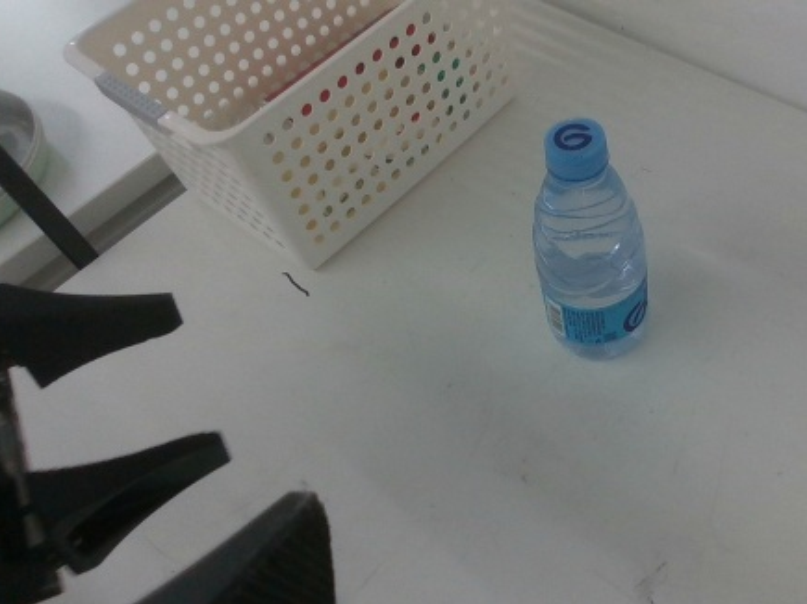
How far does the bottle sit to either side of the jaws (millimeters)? Right by 18 millimetres
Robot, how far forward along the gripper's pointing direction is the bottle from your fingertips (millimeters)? 335 millimetres
